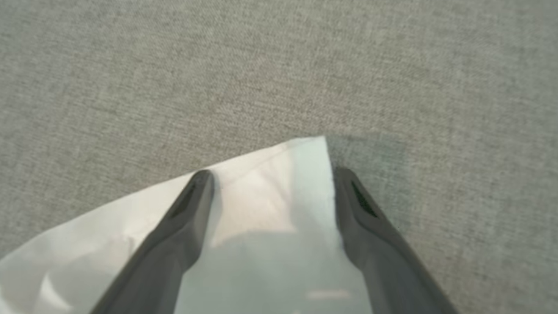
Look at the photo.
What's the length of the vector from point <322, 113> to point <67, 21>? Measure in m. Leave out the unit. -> 0.108
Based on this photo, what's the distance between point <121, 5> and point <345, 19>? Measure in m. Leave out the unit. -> 0.087
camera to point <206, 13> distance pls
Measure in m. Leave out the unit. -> 0.113
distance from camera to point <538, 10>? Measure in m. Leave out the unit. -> 0.111
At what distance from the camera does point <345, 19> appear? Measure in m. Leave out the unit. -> 0.111
